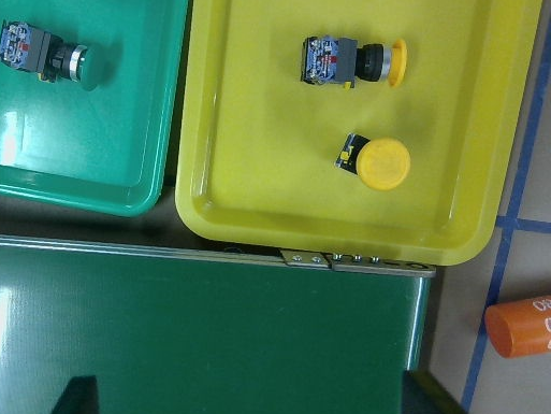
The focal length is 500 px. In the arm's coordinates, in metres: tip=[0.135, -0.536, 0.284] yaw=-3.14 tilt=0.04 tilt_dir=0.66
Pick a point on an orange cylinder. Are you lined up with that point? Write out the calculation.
Orange cylinder: at (519, 325)
Spot straight below the gripper: (235, 238)
Gap right in the picture: about 0.241 m
Gap up in the picture: about -0.077 m
Picture right, in the arm's axes = (cos(yaw), sin(yaw)) = (cos(-3.14), sin(-3.14)) = (-1.000, -0.002)
Picture up, in the arm's axes = (-sin(yaw), cos(yaw)) = (0.002, -1.000)
Move = gap right * picture right + gap up * picture up = 0.241 * (-1.000, -0.002) + (-0.077) * (0.002, -1.000) = (-0.241, 0.077) m
Target = tip + move = (0.135, -0.536) + (-0.241, 0.077) = (-0.106, -0.459) m
Length of the move = sqrt((-0.241)^2 + 0.077^2) = 0.253 m
Lined up (within 0.02 m)? 0.253 >= 0.02, so no
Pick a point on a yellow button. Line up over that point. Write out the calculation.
Yellow button: at (382, 166)
Spot straight below the gripper: (235, 238)
Gap right in the picture: about 0.105 m
Gap up in the picture: about 0.061 m
Picture right, in the arm's axes = (cos(yaw), sin(yaw)) = (cos(-3.14), sin(-3.14)) = (-1.000, -0.002)
Picture up, in the arm's axes = (-sin(yaw), cos(yaw)) = (0.002, -1.000)
Move = gap right * picture right + gap up * picture up = 0.105 * (-1.000, -0.002) + 0.061 * (0.002, -1.000) = (-0.105, -0.061) m
Target = tip + move = (0.135, -0.536) + (-0.105, -0.061) = (0.030, -0.597) m
Length of the move = sqrt((-0.105)^2 + (-0.061)^2) = 0.121 m
Lined up to begin with (within 0.02 m)? 0.121 >= 0.02, so no
